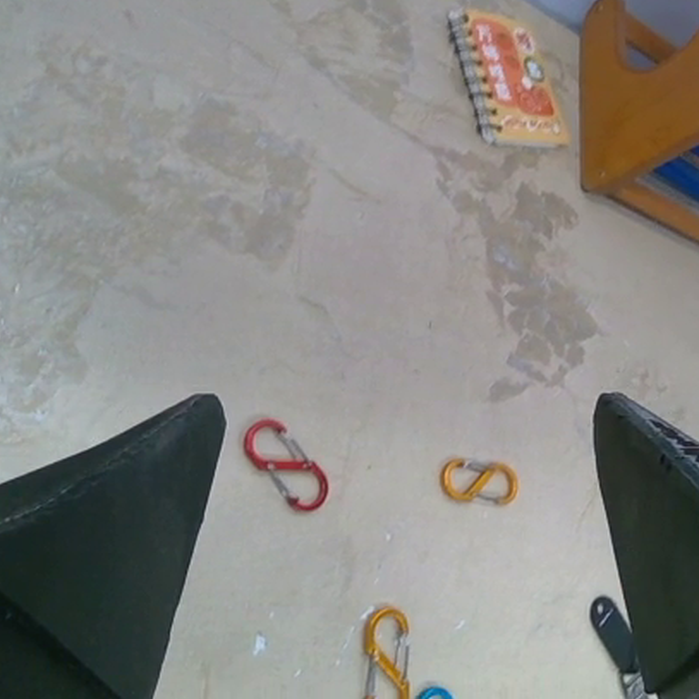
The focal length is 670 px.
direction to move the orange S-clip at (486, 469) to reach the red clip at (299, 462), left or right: left
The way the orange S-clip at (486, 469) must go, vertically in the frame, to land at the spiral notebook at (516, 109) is up.
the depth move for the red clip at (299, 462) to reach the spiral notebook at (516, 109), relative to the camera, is farther
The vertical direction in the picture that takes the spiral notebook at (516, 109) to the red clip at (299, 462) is down.
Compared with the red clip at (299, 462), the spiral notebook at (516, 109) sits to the right in the photo.
